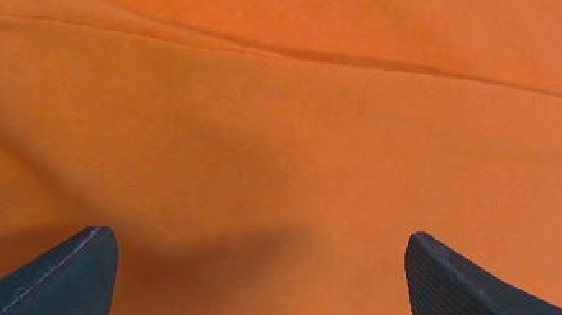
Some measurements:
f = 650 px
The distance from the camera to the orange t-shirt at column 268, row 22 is 187 millimeters.
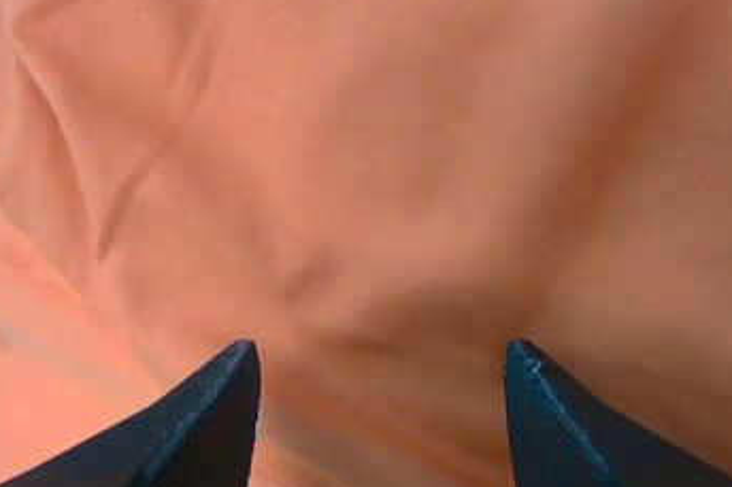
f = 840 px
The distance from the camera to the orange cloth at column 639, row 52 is 127 millimeters.
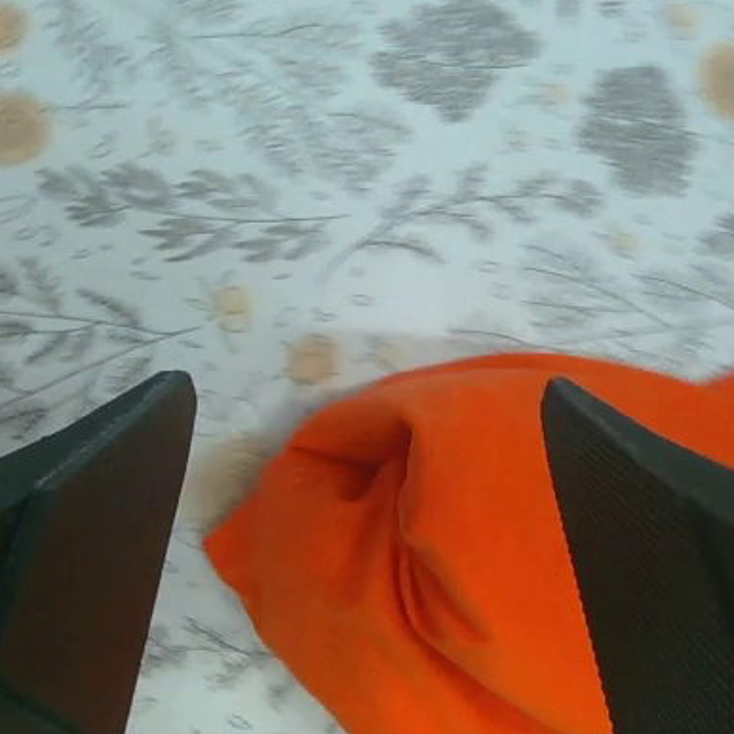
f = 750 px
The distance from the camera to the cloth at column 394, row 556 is 226 millimeters.
